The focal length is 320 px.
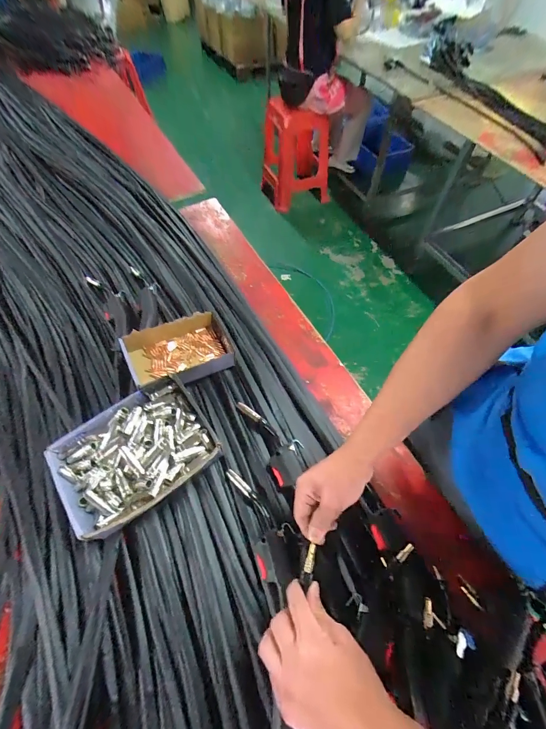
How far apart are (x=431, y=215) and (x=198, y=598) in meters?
2.518

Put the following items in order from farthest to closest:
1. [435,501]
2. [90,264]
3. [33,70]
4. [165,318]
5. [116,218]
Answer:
[33,70], [116,218], [90,264], [165,318], [435,501]

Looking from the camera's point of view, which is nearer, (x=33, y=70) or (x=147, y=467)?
(x=147, y=467)

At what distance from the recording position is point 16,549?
21.59 inches

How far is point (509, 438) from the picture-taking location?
0.401 metres

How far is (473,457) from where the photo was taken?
505mm

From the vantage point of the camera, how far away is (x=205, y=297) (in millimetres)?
817

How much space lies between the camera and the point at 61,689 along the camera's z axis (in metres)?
0.448

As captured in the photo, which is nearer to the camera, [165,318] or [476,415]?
[476,415]

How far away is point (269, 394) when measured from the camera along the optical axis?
2.212ft

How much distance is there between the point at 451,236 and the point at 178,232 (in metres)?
1.883

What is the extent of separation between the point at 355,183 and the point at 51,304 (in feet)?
7.857

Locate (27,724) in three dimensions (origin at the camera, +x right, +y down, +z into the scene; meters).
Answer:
(-0.335, 0.491, 0.433)

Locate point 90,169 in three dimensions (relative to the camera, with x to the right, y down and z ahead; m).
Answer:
(-0.677, -0.723, 1.176)

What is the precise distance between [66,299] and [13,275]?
200 millimetres

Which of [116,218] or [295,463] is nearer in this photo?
[295,463]

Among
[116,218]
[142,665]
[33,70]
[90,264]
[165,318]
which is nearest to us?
[142,665]

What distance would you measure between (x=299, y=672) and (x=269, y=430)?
1.150 feet

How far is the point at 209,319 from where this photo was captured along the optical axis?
710 millimetres

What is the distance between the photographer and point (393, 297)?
186.6 centimetres

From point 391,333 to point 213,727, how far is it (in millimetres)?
1614

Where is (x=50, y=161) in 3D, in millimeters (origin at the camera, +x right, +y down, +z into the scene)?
(-862, -784, 1226)

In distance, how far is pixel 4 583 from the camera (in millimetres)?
532
